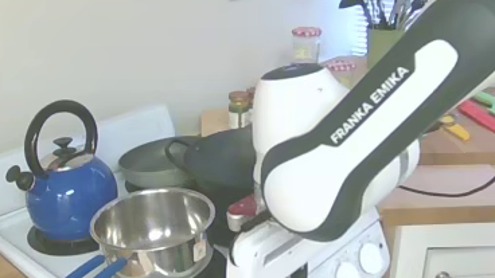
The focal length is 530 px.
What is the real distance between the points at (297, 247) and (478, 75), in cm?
33.3
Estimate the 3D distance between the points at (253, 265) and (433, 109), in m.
0.28
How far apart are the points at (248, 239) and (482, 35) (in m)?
0.32
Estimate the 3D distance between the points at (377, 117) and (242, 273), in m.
0.26
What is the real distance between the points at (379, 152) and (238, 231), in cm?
21.4
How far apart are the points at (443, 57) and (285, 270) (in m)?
0.34
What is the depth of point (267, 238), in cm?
59.4
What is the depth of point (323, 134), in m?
0.44
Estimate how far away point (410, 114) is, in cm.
38.8
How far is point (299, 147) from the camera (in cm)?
45.6
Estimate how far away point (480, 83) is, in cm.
37.2
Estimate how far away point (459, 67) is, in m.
0.36
